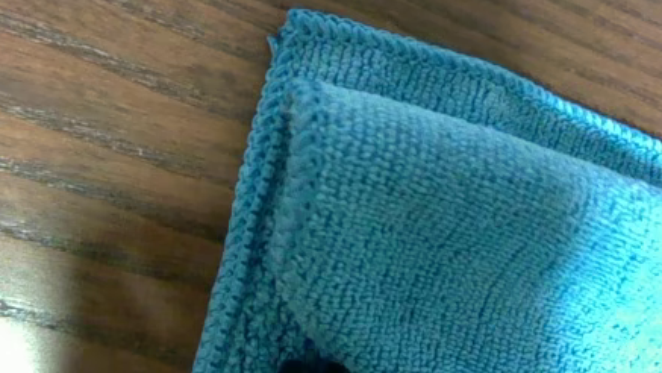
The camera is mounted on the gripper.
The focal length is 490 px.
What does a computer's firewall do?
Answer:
It monitors network traffic and blocks connections that its rules don't allow.
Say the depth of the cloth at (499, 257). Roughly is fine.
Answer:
~96 millimetres
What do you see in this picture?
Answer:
I see a folded blue-green textured cloth with stitched edges lying on a brown wood-grain surface.
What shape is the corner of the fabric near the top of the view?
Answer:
It is roughly a right angle with a slightly rounded tip.
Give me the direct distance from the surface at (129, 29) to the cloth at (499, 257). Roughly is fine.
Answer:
~80 millimetres
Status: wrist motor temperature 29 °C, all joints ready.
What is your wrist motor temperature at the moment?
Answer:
29 °C
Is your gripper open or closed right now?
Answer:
I can't tell from this view.
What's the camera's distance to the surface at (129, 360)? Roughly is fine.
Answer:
~87 millimetres
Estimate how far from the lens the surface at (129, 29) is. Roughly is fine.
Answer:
~86 millimetres
